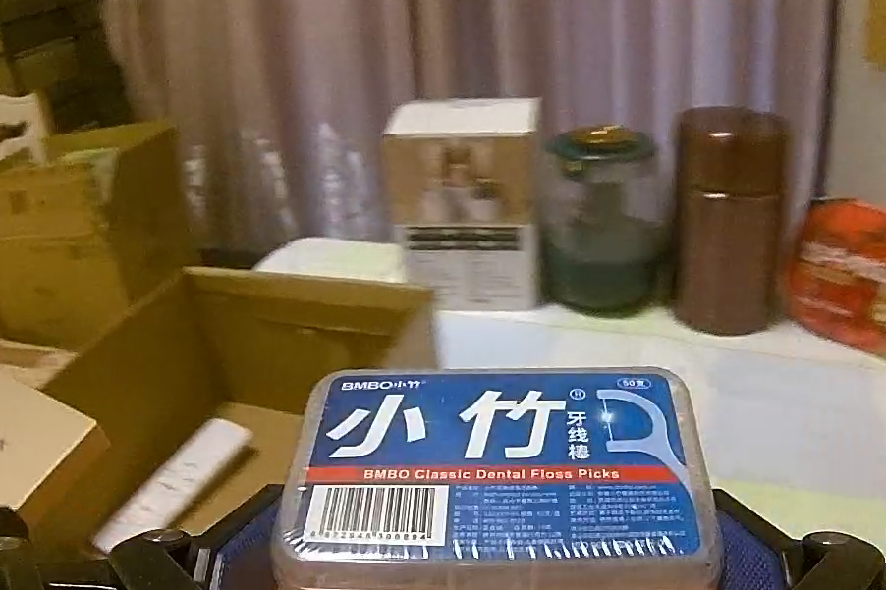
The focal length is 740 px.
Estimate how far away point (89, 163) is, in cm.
109.6
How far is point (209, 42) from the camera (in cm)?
167.4
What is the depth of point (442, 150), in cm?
64.0
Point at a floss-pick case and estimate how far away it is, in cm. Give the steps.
Position in the image: (498, 489)
Endpoints: (280, 508), (714, 503)
Size in the image = sqrt((714 - 280)^2 + (508 - 503)^2) = 434 px
Physical size ≈ 7.2 cm
Distance = focal length * physical size / size in the image = 740 * 7.2 / 434 = 12.3 cm
